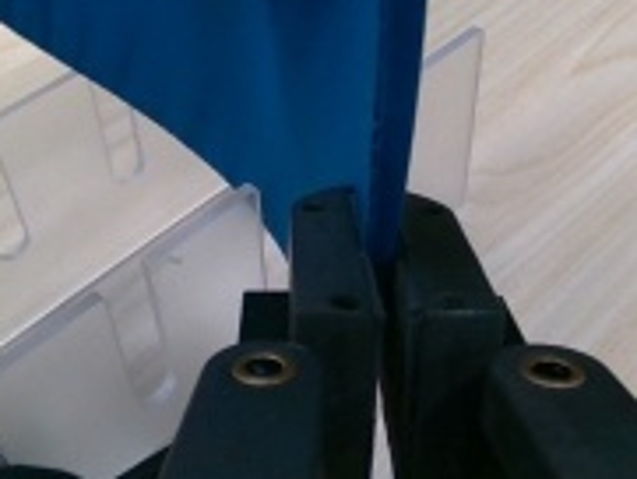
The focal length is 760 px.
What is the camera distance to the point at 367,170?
0.099 meters

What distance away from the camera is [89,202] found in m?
0.229

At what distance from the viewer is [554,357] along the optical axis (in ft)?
0.260

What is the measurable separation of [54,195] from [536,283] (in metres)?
0.142

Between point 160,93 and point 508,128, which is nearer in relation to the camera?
point 160,93

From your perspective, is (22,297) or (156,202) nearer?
(22,297)

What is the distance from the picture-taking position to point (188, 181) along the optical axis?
0.246 metres

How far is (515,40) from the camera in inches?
11.77

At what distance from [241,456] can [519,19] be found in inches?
11.07

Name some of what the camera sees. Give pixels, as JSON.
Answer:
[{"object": "clear slotted acrylic rack", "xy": [103, 346]}]

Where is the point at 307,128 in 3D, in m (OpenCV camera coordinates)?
(-0.002, -0.018, 0.128)

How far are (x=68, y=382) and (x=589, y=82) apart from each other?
217mm

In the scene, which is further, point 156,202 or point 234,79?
point 156,202

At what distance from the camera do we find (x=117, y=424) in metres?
0.166

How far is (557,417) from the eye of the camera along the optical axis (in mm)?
69

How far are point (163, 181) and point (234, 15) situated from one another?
0.115 meters

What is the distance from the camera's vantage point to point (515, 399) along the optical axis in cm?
7.2

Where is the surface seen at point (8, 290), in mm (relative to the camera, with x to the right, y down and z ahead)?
(-90, 15, 220)
